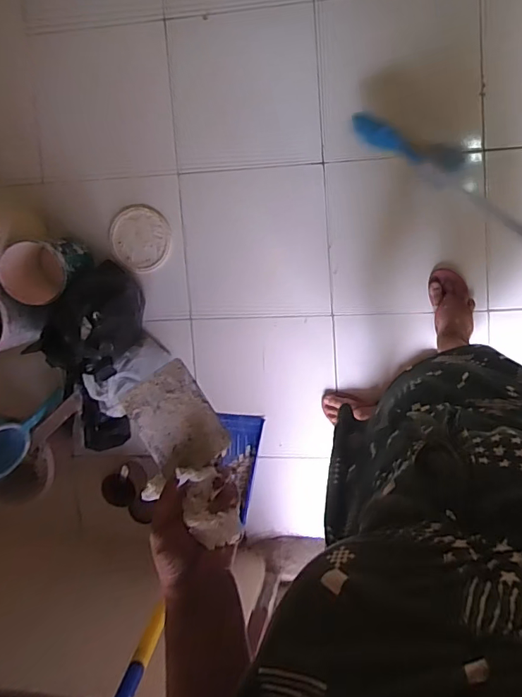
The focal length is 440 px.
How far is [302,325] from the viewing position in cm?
115.9

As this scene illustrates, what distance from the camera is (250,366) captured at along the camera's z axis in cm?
121.6

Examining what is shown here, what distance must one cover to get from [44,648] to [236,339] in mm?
934

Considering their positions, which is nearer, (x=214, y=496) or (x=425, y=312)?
(x=214, y=496)

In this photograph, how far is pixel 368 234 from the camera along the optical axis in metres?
1.044

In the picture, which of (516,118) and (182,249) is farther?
(182,249)

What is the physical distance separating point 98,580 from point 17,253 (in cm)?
93.9

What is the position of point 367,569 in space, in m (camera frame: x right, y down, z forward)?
(0.062, 0.116, 0.263)

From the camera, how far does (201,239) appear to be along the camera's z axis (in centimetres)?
118.2

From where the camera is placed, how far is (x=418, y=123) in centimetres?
90.1

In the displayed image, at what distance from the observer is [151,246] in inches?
47.38

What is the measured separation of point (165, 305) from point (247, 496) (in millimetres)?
538

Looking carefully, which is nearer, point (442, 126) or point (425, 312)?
point (442, 126)

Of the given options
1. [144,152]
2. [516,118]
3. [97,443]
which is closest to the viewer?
[516,118]

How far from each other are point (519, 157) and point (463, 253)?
256 millimetres

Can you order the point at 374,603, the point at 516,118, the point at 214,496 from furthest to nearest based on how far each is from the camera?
the point at 516,118, the point at 214,496, the point at 374,603

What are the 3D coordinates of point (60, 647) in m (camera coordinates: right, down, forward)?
(-0.501, 0.748, 1.436)

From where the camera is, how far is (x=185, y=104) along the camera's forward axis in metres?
1.070

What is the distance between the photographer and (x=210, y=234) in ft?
3.849

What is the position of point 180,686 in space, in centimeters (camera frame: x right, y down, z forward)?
(-5.7, 26.5, 43.7)

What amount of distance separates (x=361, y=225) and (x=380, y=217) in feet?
0.168

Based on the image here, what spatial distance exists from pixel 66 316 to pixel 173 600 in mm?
746

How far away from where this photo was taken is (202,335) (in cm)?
123.0
